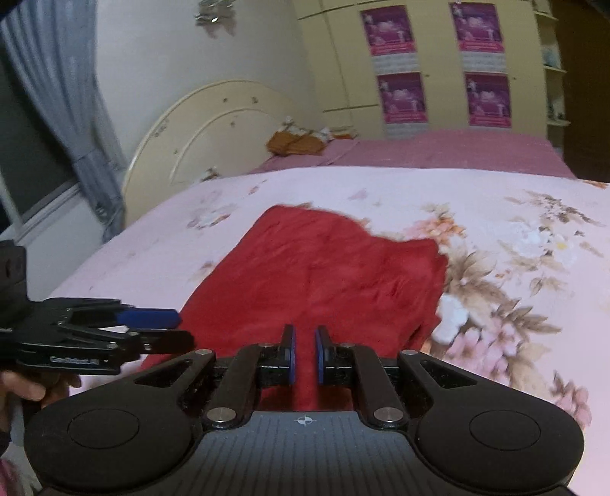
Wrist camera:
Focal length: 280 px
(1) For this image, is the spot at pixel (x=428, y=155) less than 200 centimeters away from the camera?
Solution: Yep
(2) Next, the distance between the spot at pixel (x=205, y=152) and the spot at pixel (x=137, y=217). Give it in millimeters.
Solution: 505 millimeters
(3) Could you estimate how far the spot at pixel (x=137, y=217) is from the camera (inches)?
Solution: 41.7 inches
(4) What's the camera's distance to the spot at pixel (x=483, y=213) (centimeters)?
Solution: 37.8 centimeters
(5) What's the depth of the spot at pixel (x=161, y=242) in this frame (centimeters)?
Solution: 55.4 centimeters
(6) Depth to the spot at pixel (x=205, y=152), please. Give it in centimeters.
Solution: 133.1 centimeters
